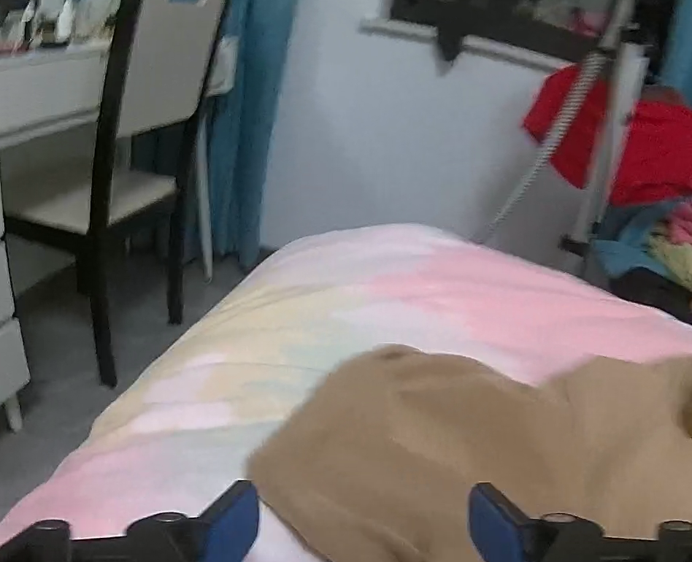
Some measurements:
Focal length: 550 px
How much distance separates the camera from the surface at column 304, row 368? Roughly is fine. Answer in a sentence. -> The distance between the camera and the surface at column 304, row 368 comes out to 33 cm.
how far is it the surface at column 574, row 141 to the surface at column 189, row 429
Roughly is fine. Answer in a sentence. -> The Euclidean distance from the surface at column 574, row 141 to the surface at column 189, row 429 measures 106 cm.
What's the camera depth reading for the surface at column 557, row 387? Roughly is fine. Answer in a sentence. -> The distance between the camera and the surface at column 557, row 387 comes out to 29 cm.
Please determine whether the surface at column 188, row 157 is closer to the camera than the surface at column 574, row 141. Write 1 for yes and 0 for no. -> 0
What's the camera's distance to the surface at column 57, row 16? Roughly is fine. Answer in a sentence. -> The z-distance from the camera to the surface at column 57, row 16 is 113 cm.
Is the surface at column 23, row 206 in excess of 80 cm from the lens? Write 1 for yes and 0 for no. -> 1
